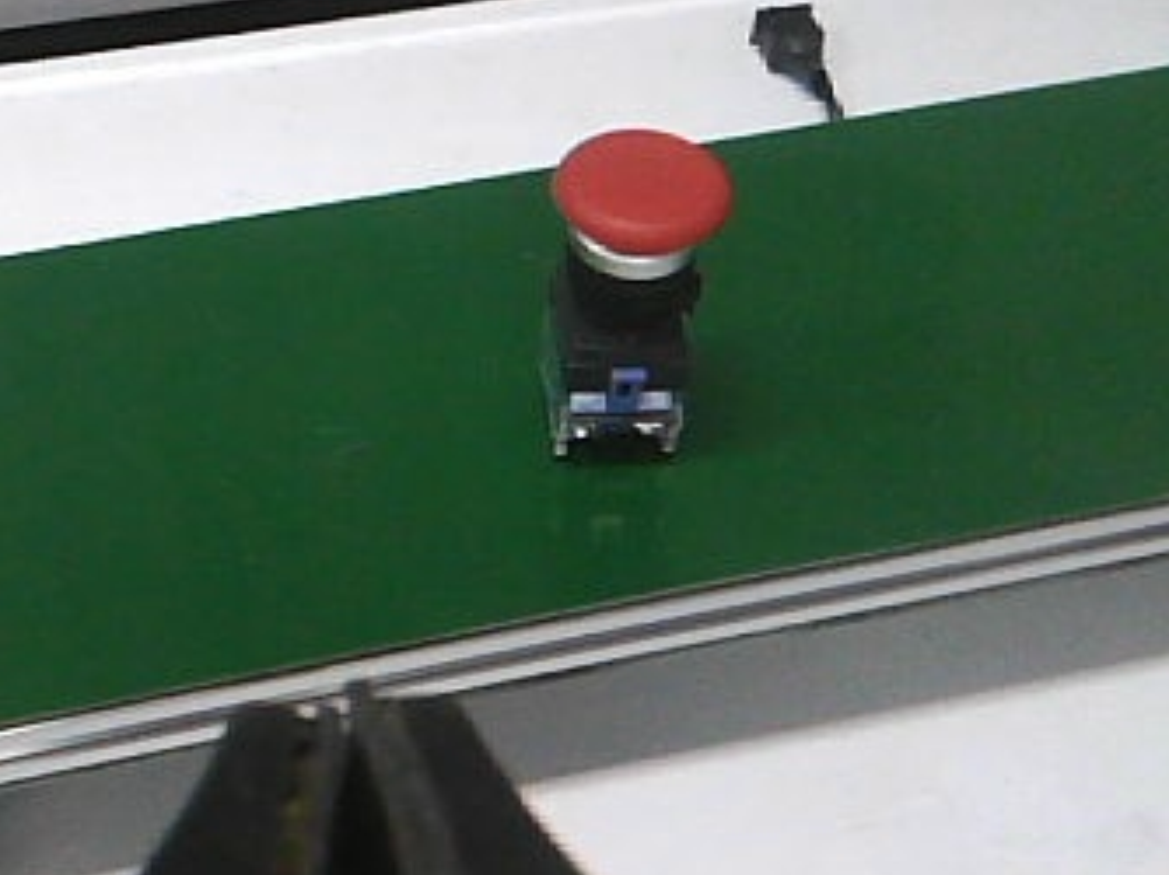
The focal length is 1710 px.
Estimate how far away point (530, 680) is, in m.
0.399
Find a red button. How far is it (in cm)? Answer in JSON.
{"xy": [638, 190], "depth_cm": 36.1}
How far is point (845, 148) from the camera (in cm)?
48.5
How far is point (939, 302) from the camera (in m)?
0.444
